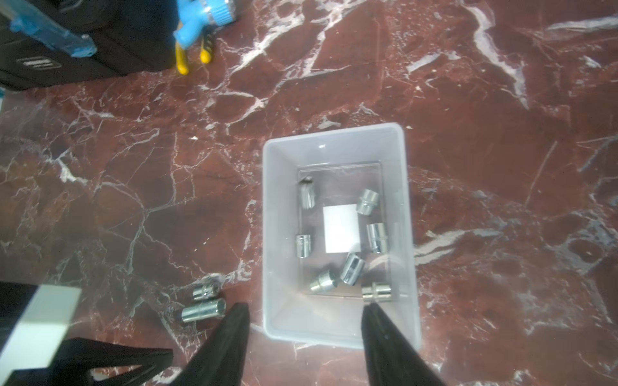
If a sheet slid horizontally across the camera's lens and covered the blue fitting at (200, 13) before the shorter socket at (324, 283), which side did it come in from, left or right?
left
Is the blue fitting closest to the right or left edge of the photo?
left
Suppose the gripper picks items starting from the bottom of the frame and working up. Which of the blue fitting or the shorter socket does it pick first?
the shorter socket
